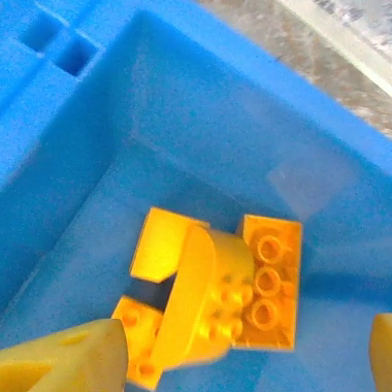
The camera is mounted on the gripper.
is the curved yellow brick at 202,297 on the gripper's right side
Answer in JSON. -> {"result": false}
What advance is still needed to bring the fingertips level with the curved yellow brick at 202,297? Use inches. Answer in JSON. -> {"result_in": 2.5}
